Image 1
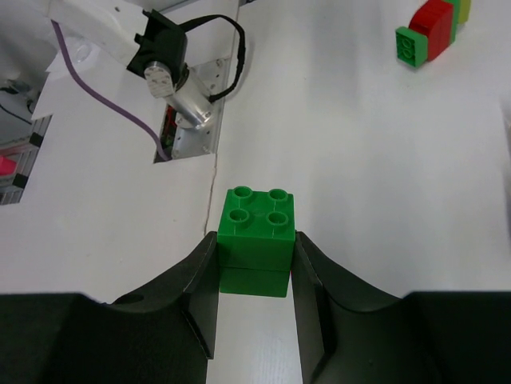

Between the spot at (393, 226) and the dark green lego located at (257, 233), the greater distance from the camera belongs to the spot at (393, 226).
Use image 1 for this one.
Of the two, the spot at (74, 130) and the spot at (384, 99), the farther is the spot at (74, 130).
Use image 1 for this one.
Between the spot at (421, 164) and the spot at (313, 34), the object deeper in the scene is the spot at (313, 34).
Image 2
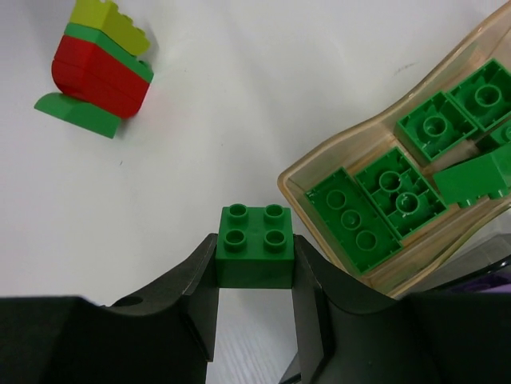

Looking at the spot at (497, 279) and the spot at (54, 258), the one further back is the spot at (54, 258).
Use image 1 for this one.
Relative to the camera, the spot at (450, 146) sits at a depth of 36.1 centimetres.
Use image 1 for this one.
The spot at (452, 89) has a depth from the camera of 38.5 centimetres.
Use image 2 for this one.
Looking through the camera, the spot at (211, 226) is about 24.2 centimetres away.
